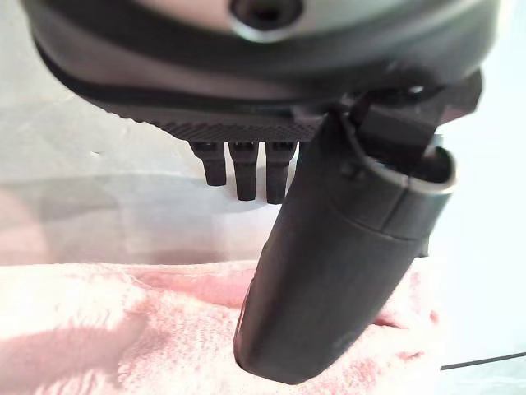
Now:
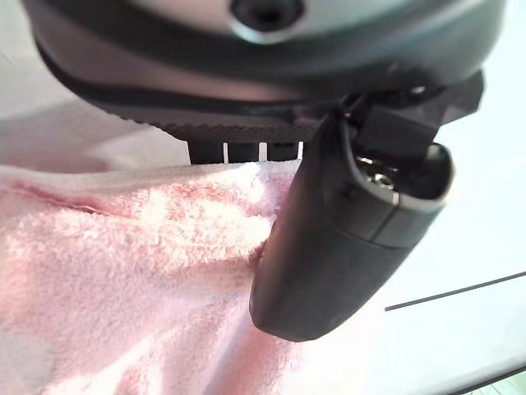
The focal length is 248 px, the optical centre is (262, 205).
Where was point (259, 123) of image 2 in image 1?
on the gripper
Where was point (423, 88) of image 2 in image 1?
on the gripper
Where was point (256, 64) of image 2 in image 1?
on the gripper
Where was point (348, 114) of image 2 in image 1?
on the gripper
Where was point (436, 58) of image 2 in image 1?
on the gripper
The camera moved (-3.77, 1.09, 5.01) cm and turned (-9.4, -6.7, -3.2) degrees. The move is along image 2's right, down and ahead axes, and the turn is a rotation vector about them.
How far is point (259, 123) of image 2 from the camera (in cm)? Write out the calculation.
Match in image 1: it moves with the camera, so can't triangulate
Depth by eye ~ 6.2 cm
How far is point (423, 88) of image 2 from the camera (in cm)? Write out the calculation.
Match in image 1: it moves with the camera, so can't triangulate
Depth by eye ~ 5.5 cm
